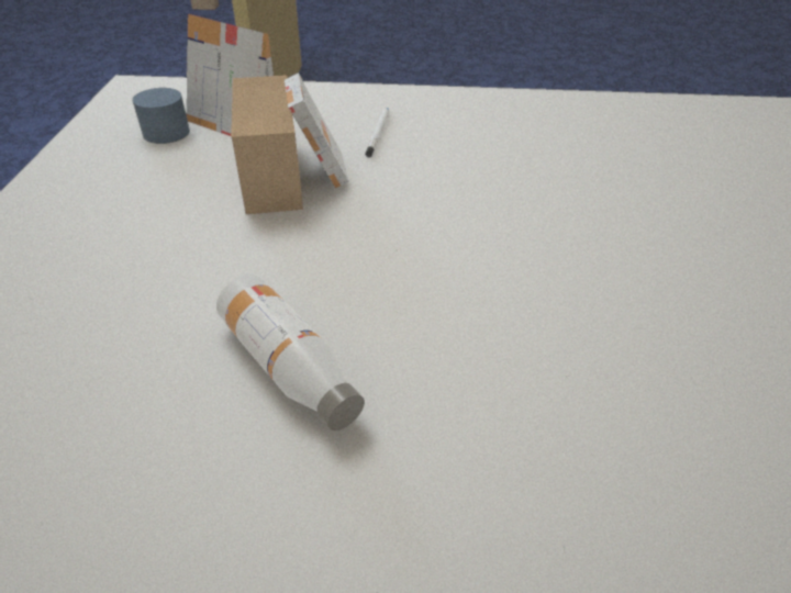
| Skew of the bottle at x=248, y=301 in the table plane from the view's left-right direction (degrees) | 51 |
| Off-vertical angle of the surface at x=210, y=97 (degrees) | 18 |
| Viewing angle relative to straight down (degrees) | 48 |
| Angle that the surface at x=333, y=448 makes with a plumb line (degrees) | 90 |
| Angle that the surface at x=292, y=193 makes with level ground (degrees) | 90 |
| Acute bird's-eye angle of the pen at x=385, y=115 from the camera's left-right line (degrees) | 80 |
